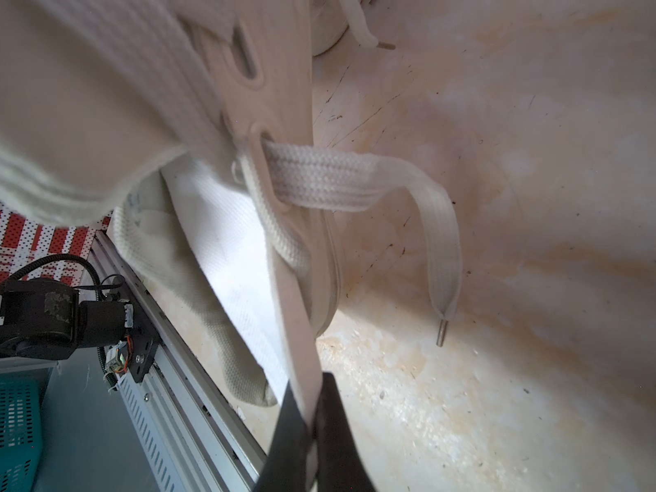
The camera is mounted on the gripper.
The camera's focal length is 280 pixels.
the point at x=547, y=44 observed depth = 18 centimeters
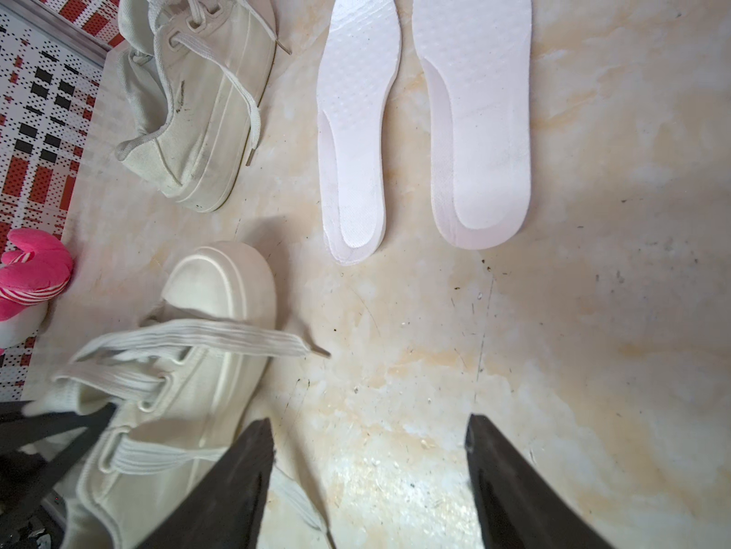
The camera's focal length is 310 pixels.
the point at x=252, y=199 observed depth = 32 centimeters
